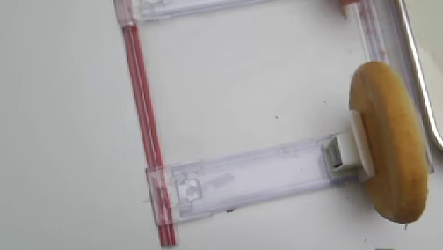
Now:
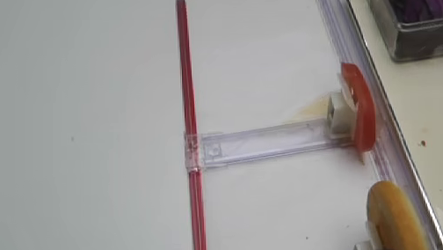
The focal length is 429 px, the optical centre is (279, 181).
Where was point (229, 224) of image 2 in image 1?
[182, 100]
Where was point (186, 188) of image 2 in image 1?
[122, 51]
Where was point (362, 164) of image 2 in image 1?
[345, 18]
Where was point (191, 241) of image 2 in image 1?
[136, 120]
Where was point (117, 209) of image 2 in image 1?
[35, 80]
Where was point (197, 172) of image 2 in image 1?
[133, 26]
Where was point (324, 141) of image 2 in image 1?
out of view
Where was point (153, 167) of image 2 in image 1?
[73, 20]
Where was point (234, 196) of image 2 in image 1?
[185, 63]
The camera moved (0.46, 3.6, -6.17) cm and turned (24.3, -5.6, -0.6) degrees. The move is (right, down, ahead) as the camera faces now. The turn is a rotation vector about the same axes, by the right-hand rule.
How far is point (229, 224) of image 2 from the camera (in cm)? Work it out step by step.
Match in image 1: (182, 100)
Lens distortion: small
Corrected for the turn = (182, 100) rotated by (-24.3, 5.6, 0.6) degrees = (225, 284)
Parallax in y = 284 - 224 = 60 px
Pixels from centre = 284 - 181 = 103 px
Depth = (focal length × move down - pixels from centre × move ahead) / parallax = (429 × 3.6 - 103 × (-6.17)) / 60 = (1544.4 - (-635.51)) / 60 = 2179.91 / 60 = 36.3 cm
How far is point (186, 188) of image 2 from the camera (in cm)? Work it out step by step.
Match in image 1: (122, 51)
Lens distortion: small
Corrected for the turn = (122, 51) rotated by (-24.3, 5.6, 0.6) degrees = (173, 237)
Parallax in y = 237 - 188 = 49 px
Pixels from centre = 237 - 181 = 56 px
Depth = (focal length × move down - pixels from centre × move ahead) / parallax = (429 × 3.6 - 56 × (-6.17)) / 49 = (1544.4 - (-345.52)) / 49 = 1889.92 / 49 = 38.6 cm
